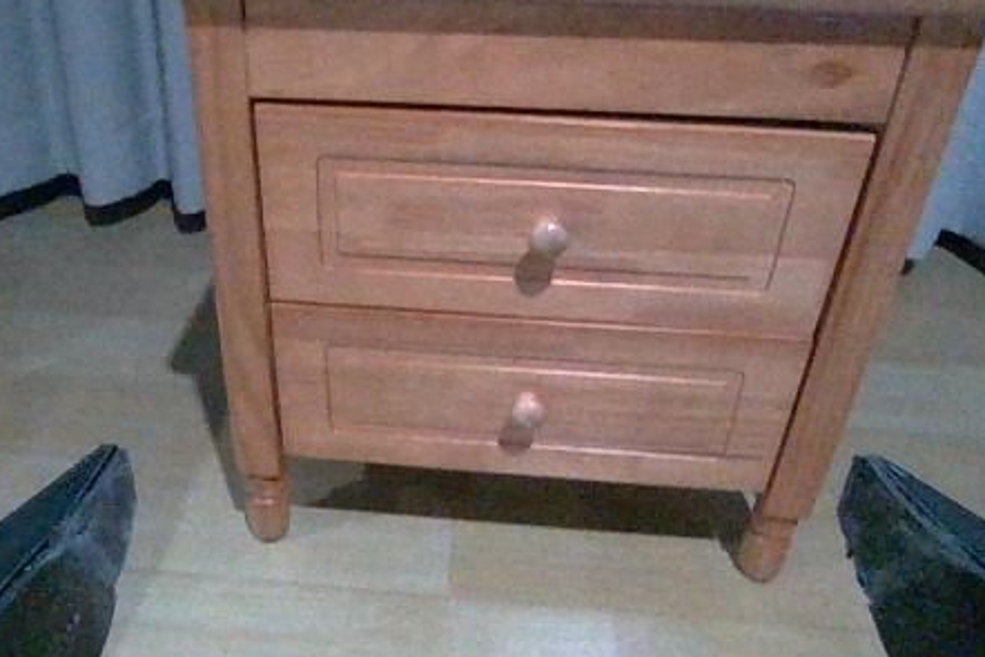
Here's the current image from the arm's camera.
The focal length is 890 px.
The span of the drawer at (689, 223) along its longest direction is 35.8 cm.
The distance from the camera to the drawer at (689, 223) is 54.5 cm.
